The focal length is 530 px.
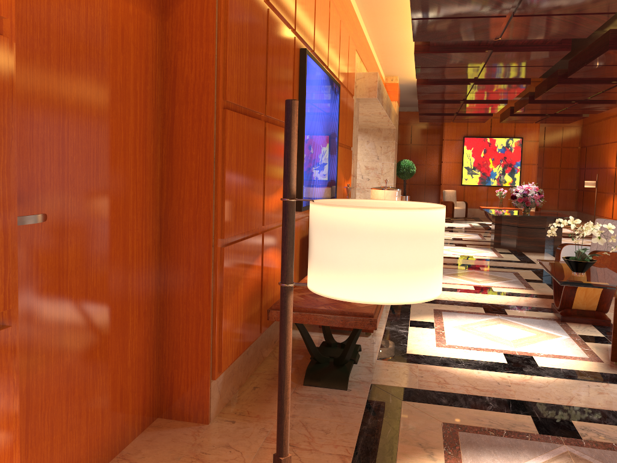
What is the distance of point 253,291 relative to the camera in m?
3.71

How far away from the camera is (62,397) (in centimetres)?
232

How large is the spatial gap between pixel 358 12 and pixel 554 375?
6626 mm

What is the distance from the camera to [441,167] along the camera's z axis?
70.1 ft

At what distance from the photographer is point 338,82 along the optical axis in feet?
23.1

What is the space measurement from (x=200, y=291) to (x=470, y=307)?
3.93 m

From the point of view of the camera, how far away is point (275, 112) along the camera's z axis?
4046mm

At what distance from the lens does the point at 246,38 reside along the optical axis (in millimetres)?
3345

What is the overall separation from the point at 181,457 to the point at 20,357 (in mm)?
1103

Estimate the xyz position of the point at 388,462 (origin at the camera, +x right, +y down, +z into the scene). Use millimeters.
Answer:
(419, 1312, 2783)

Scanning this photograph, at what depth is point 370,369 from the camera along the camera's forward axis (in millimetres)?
4076

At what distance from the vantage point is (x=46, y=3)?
6.94ft

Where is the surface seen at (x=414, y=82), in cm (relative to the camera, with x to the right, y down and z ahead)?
(314, -376, 1579)

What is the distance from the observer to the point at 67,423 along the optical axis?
93.1 inches

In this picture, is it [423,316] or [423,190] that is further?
[423,190]

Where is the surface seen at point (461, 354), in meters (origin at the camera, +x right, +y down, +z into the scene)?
(1.28, 1.21, 4.48)

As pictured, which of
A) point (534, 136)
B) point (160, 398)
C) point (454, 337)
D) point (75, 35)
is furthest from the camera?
point (534, 136)

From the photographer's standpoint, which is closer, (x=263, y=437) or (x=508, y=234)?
(x=263, y=437)

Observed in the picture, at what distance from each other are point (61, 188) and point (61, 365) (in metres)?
0.76

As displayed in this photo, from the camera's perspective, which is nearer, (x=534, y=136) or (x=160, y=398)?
(x=160, y=398)

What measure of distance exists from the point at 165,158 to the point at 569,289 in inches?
174

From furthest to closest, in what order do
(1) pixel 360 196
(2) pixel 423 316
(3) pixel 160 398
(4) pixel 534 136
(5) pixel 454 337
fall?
(4) pixel 534 136, (1) pixel 360 196, (2) pixel 423 316, (5) pixel 454 337, (3) pixel 160 398

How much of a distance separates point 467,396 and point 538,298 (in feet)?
11.6
